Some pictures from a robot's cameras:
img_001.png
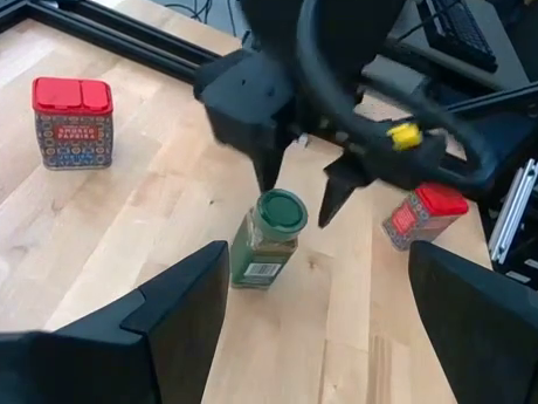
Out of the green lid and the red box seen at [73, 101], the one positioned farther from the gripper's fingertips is the red box.
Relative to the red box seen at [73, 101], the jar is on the right in the image.
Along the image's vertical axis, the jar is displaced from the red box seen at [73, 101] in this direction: down.
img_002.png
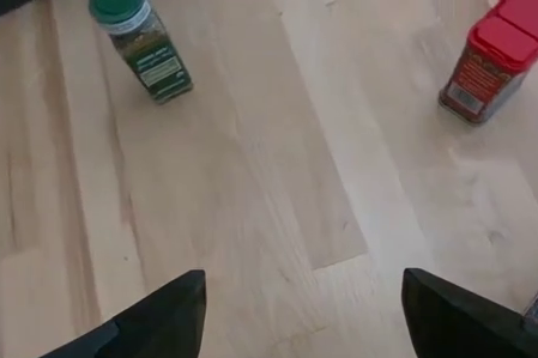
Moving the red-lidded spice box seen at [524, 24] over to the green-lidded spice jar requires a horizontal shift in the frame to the left.
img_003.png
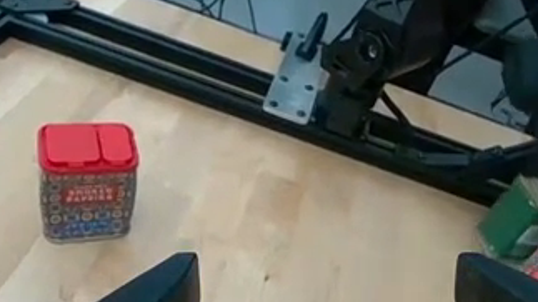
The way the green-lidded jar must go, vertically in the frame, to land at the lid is up.
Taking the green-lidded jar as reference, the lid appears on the left side in the photo.
